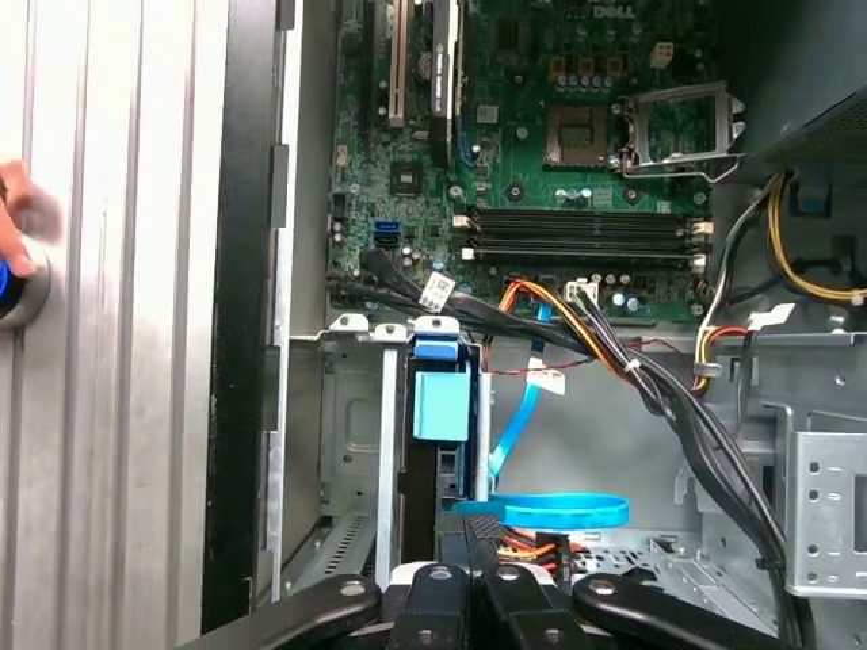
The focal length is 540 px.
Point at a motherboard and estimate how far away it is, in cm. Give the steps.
Location: (543, 141)
Opposite edges: (335, 147), (733, 165)
Apparent span = √((733 - 335)² + (165 - 147)²) = 398 px
Physical span ≈ 24.7 cm
Distance = focal length · physical span / apparent span = 540 · 24.7 / 398 = 33.5 cm
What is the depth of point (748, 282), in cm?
35.0
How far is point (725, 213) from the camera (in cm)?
35.1
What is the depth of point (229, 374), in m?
0.195
